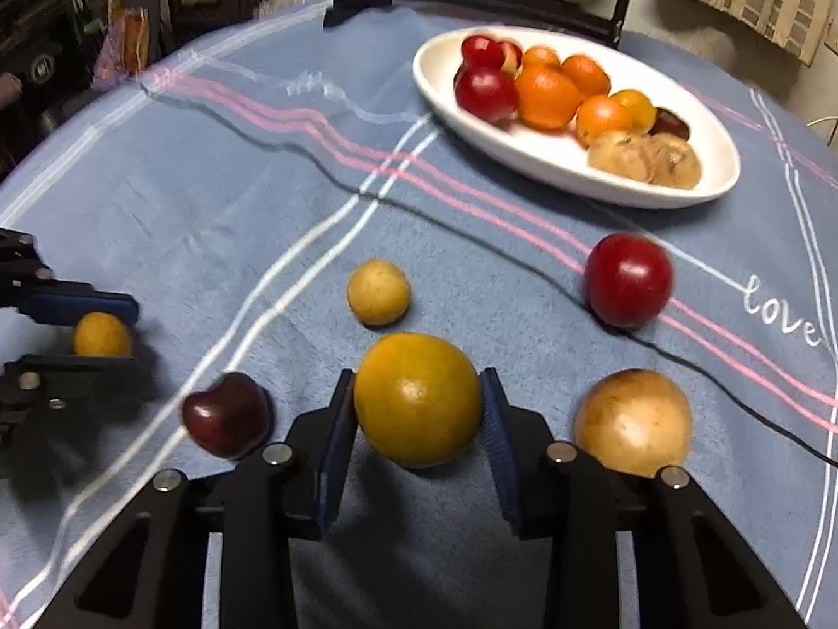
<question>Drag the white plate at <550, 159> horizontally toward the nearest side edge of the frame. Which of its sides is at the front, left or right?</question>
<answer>right</answer>
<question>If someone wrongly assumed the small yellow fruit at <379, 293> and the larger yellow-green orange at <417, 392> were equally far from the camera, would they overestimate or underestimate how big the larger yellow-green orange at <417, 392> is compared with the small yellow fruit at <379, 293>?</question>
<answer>overestimate</answer>
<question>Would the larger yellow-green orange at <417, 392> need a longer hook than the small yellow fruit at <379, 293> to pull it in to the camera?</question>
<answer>no</answer>
